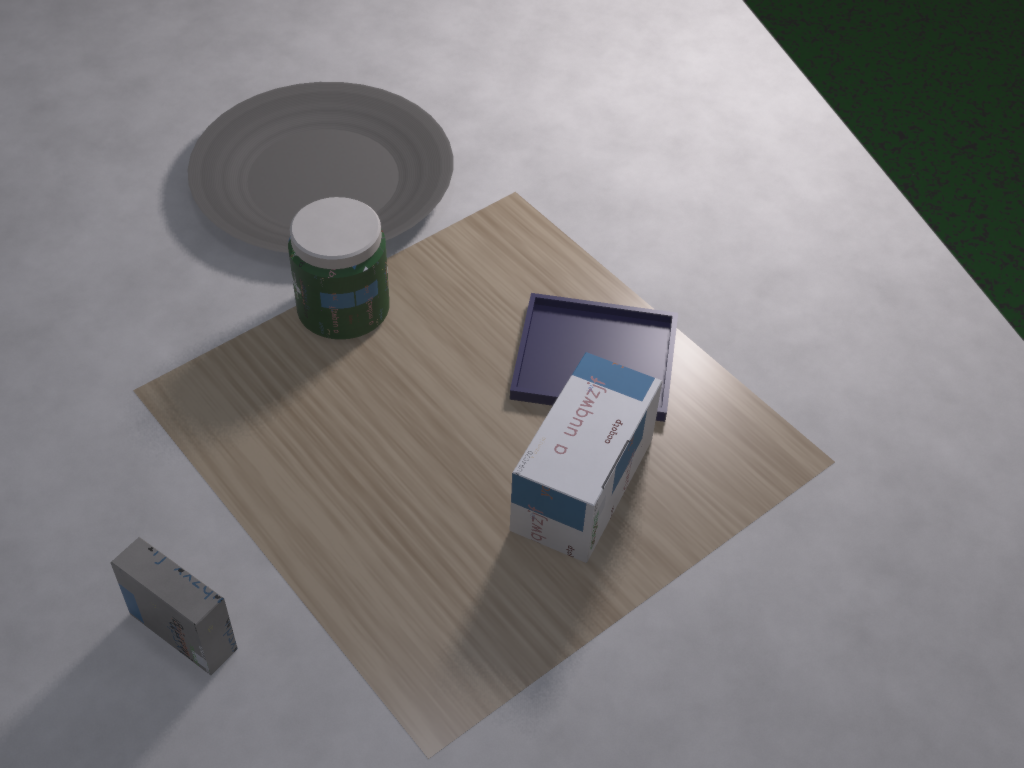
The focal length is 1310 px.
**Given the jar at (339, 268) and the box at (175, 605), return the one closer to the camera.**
box

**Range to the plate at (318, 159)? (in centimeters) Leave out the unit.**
129.0

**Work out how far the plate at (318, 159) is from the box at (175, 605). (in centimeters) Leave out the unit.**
55.1

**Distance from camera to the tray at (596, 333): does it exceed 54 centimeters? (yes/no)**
Yes.

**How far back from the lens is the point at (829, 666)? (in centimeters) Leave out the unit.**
94.9

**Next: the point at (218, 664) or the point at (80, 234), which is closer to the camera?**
point at (218, 664)

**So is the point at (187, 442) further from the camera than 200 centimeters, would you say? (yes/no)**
No.

